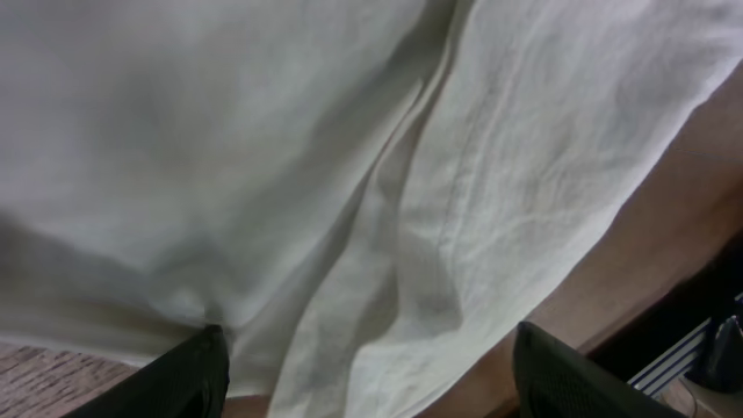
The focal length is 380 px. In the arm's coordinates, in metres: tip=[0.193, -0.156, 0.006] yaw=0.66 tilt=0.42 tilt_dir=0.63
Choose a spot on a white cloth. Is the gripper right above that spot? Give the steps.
White cloth: pixel (326, 174)
Spot straight below the gripper: (346, 303)
Error right in the picture ~ -0.003 m
Error up in the picture ~ 0.039 m
Picture right, in the arm's axes = (cos(yaw), sin(yaw)) = (cos(0.66), sin(0.66)) = (0.790, 0.613)
Picture up, in the arm's axes = (-sin(yaw), cos(yaw)) = (-0.613, 0.790)
Move = error right * picture right + error up * picture up = -0.003 * (0.790, 0.613) + 0.039 * (-0.613, 0.790) = (-0.026, 0.029) m
Target = tip + move = (0.193, -0.156) + (-0.026, 0.029) = (0.167, -0.127) m
Length of the move = sqrt((-0.026)**2 + 0.029**2) = 0.039 m
Lined up (within 0.02 m)? 0.039 >= 0.02, so no
